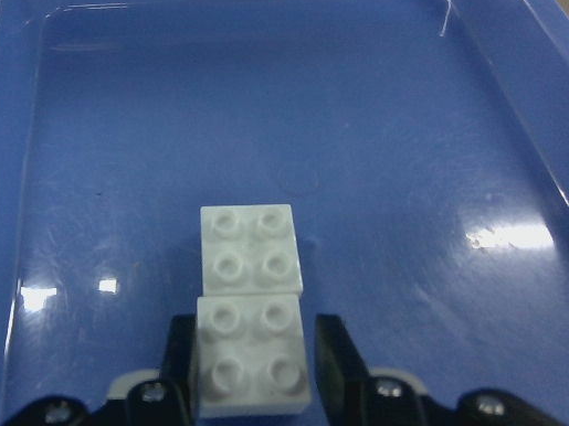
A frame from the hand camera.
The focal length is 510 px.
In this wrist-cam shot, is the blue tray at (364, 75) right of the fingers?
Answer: yes
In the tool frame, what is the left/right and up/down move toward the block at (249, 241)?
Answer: 0.1 cm left / 2.9 cm up
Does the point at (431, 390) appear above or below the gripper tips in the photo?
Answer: below
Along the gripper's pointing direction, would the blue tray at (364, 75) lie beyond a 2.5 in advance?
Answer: yes
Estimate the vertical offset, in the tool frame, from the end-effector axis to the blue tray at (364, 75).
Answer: 8.9 cm up
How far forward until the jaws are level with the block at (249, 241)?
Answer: 1.8 cm
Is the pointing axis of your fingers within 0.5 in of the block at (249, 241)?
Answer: no
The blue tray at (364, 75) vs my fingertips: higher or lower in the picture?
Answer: higher
